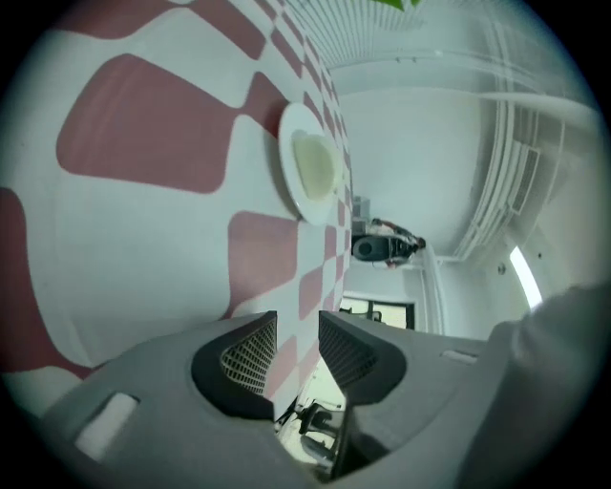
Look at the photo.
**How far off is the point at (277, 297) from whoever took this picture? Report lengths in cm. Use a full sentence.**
The point at (277, 297) appears at a camera distance of 13.0 cm.

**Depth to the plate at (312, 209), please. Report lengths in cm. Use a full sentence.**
In camera coordinates, the plate at (312, 209) has a depth of 16.9 cm.

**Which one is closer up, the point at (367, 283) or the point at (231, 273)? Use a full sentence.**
In the comparison between the point at (367, 283) and the point at (231, 273), the closer to the camera is the point at (231, 273).

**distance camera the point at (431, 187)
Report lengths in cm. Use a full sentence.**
Relative to the camera, the point at (431, 187) sits at a depth of 189.9 cm.

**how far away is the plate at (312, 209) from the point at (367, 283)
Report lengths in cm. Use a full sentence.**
Between the point at (367, 283) and the plate at (312, 209), the distance is 334.7 cm.

